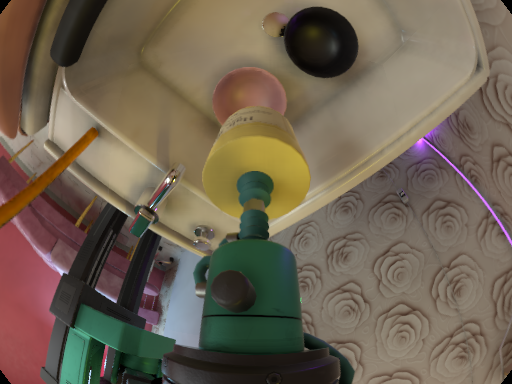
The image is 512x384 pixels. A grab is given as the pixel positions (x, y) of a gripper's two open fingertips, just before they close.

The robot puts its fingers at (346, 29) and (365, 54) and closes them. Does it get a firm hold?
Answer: No

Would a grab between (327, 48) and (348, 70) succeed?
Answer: Yes

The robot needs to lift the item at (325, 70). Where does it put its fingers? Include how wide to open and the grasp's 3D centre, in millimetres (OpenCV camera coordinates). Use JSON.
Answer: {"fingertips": [[321, 56], [343, 82]], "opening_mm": 59, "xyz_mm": [127, -201, 245]}

